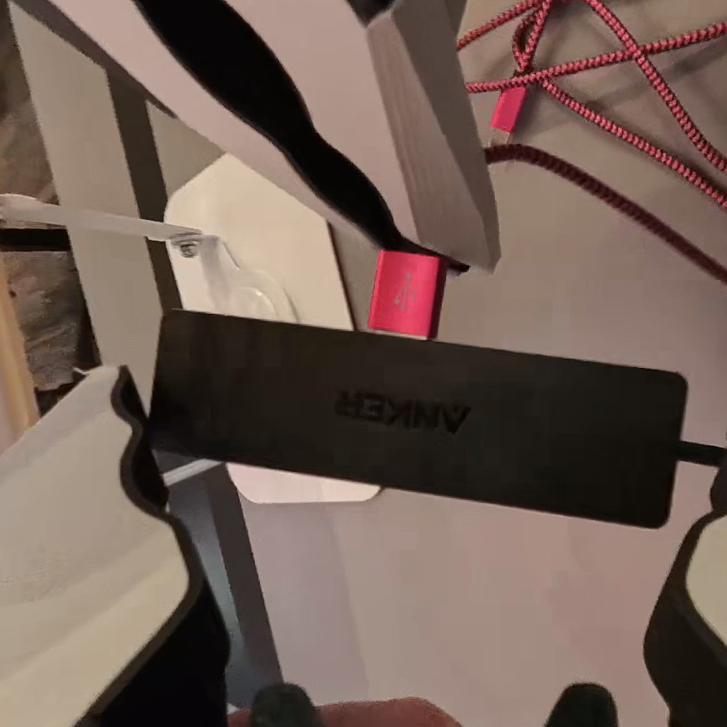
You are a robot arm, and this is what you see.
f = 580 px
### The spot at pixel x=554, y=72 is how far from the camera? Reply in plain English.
Around 218 mm.

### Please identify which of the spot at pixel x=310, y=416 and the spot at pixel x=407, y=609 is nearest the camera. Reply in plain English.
Looks like the spot at pixel x=310, y=416.

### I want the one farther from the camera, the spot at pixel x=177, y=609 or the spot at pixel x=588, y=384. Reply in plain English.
That would be the spot at pixel x=588, y=384.

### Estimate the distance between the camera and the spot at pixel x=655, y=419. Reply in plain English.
It's about 103 mm away.

